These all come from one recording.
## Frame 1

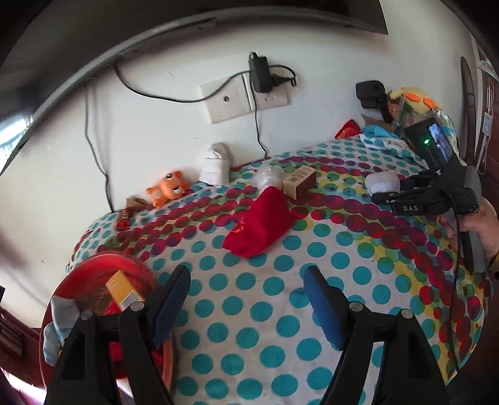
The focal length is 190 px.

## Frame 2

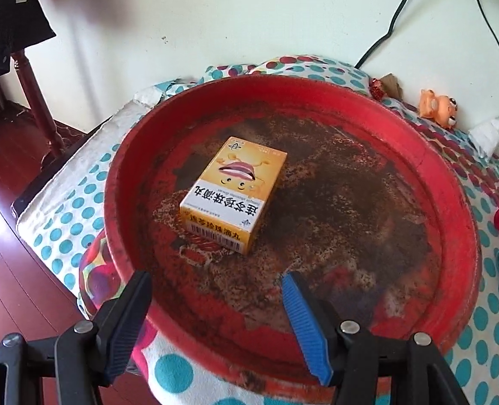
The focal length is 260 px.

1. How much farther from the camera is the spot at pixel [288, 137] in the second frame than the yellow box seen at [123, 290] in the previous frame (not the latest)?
98mm.
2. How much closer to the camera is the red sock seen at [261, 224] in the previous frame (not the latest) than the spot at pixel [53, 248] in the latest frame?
94mm.
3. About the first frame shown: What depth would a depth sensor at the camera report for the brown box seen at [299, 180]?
295mm.
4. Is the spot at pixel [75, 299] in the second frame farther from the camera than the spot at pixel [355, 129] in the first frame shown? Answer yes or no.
Yes.
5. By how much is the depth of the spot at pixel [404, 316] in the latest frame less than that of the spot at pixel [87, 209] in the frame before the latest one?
200mm.
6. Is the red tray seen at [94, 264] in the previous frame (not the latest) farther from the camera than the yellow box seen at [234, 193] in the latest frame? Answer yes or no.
Yes.
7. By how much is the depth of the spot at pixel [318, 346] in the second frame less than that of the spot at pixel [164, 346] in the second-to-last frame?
66mm.
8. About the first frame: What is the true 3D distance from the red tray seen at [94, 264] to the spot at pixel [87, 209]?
189mm.
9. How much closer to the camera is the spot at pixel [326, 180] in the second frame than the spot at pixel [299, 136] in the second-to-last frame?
180mm.
